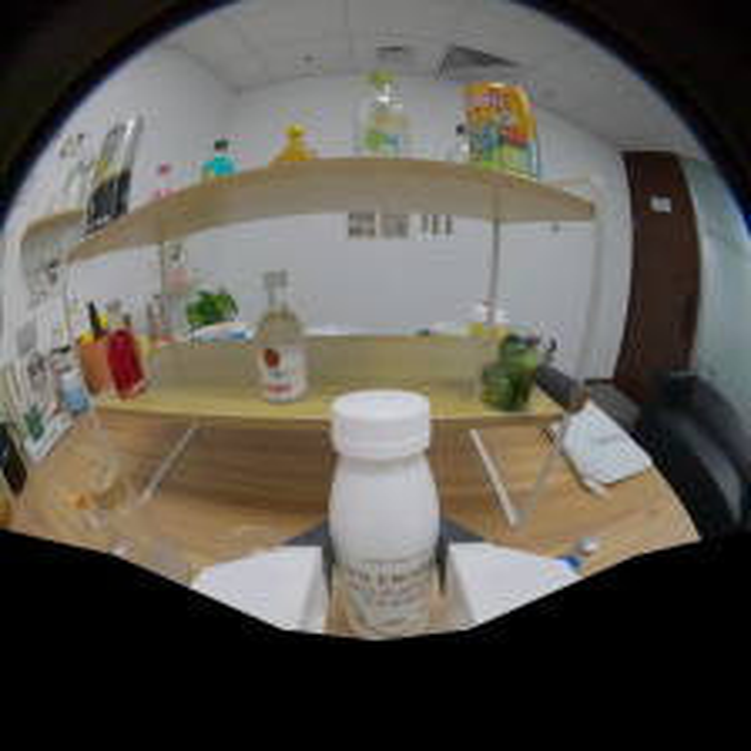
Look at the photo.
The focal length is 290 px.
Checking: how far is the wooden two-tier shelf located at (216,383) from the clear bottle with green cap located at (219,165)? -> 0.244 metres
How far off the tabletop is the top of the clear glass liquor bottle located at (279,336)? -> 0.252 metres
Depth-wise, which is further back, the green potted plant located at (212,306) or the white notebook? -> The green potted plant
